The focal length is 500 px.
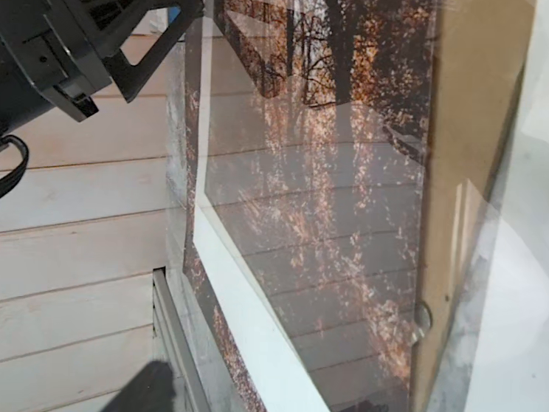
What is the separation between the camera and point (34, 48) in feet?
0.724

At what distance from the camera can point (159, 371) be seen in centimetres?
10.2

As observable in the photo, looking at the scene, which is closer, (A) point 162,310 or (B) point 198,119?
(B) point 198,119

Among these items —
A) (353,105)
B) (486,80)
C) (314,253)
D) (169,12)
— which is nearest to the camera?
(486,80)

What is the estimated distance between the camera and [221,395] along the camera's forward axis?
0.393 m

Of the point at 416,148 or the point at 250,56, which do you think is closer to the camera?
the point at 416,148

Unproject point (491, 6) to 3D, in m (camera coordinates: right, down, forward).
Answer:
(0.050, -0.043, 0.102)

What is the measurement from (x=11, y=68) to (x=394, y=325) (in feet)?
0.654

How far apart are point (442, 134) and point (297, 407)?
16.2 centimetres

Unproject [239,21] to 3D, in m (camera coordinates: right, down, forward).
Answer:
(-0.019, -0.096, 0.269)

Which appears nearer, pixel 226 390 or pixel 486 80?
pixel 486 80

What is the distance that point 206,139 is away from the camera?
35.6 cm

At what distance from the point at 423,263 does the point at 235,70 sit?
18.1 cm

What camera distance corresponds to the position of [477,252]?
12.2 cm

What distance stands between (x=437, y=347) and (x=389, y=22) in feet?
0.291

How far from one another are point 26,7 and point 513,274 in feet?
0.698

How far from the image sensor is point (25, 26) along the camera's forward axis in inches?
8.64

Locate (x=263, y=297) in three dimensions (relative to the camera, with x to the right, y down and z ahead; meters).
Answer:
(-0.003, 0.042, 0.278)

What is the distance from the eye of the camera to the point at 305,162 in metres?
0.209

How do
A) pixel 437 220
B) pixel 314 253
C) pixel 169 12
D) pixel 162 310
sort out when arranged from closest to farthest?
pixel 437 220
pixel 314 253
pixel 169 12
pixel 162 310

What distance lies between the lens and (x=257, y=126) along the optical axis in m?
0.257

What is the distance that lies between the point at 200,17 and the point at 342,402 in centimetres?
25.1

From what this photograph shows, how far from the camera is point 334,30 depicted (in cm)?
17.1
